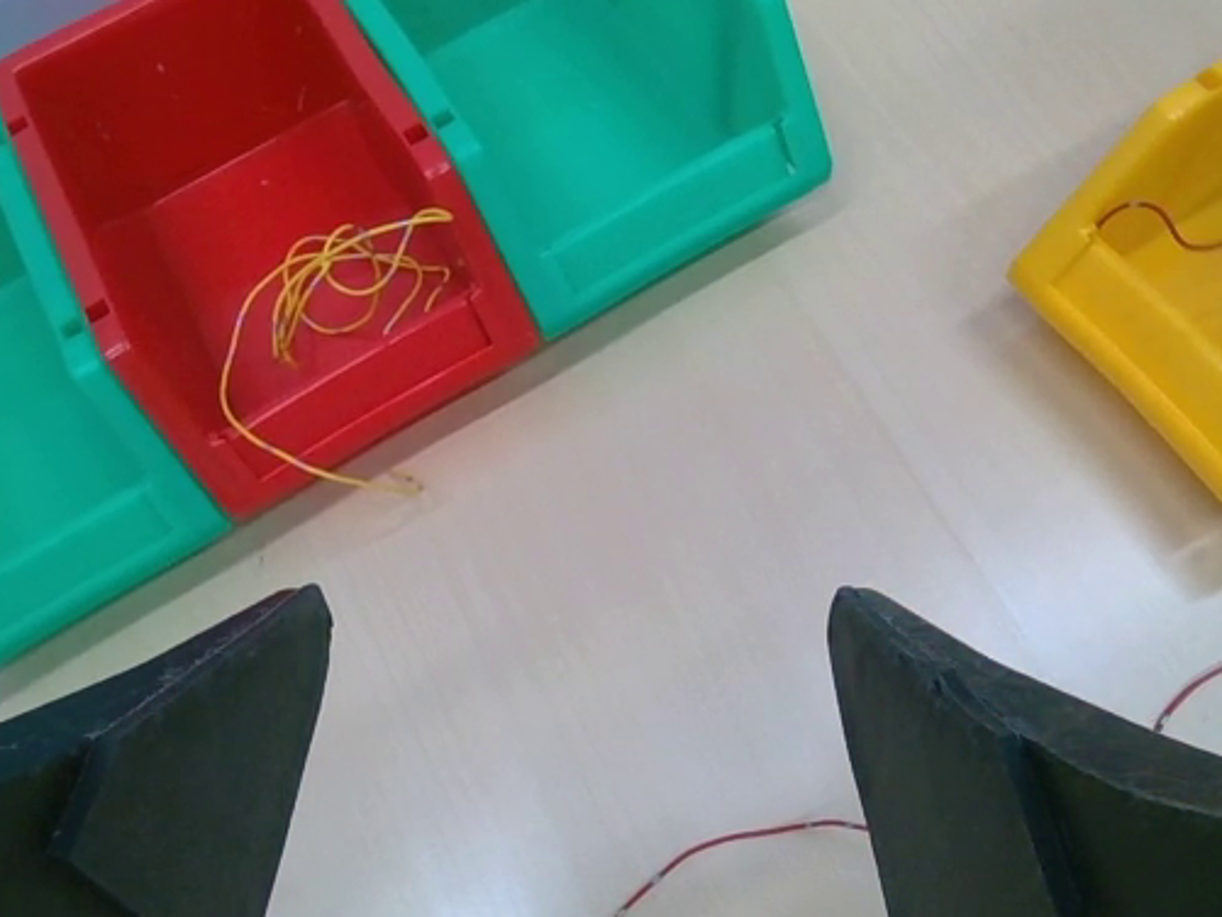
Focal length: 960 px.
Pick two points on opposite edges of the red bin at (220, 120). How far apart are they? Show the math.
True span ≈ 11.9 cm
Opposite edges: (86, 311), (423, 124)
Apparent span = sqrt((423 - 86)^2 + (311 - 124)^2) = 385 px
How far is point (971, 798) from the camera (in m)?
0.094
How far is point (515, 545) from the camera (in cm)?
32.9
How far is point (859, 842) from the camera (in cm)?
28.3
